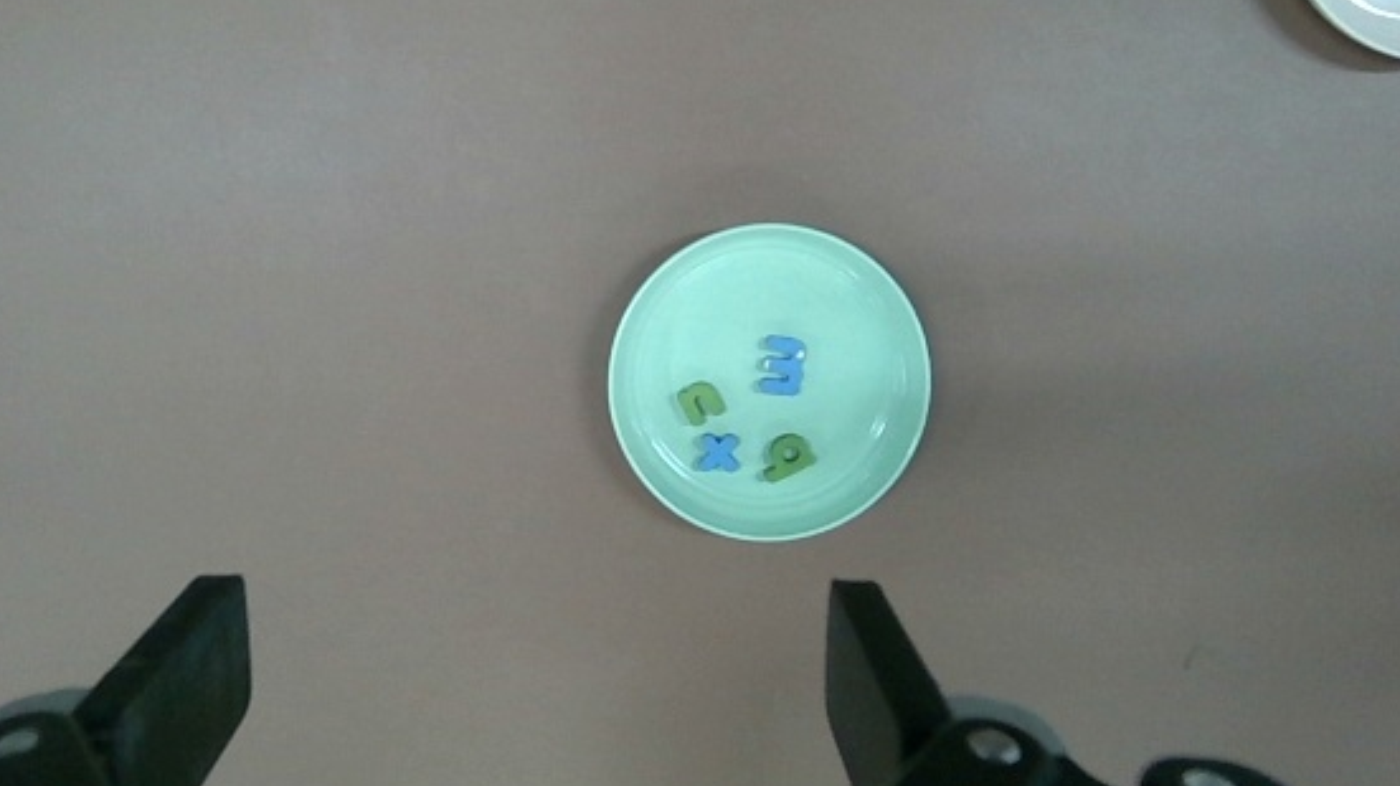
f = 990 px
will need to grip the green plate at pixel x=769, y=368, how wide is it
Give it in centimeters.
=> Around 19.9cm
